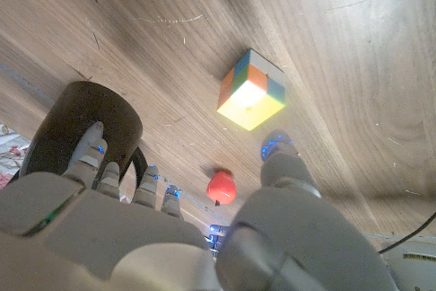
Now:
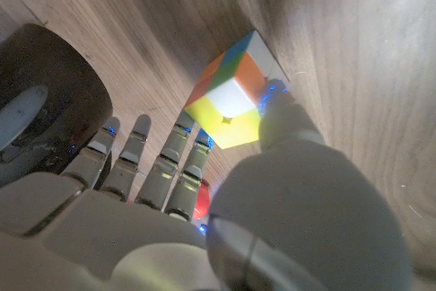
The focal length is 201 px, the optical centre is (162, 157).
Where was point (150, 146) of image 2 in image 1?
[175, 153]
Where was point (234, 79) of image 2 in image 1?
[248, 81]
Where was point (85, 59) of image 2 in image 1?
[121, 96]
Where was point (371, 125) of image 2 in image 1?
[340, 87]
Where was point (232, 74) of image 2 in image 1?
[245, 79]
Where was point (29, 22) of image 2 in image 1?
[75, 81]
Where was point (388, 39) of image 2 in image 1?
[330, 35]
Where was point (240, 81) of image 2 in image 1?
[252, 81]
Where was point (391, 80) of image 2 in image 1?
[341, 57]
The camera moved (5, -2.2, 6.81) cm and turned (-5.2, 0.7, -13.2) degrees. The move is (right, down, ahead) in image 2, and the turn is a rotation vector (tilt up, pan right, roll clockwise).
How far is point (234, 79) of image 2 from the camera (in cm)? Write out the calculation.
Match in image 1: (248, 81)
Lens distortion: small, but non-square pixels can throw off triangulation
Estimated depth ≈ 11.1 cm
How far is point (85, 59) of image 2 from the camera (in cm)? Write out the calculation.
Match in image 1: (121, 96)
Lens distortion: small, but non-square pixels can throw off triangulation
Estimated depth ≈ 24.6 cm
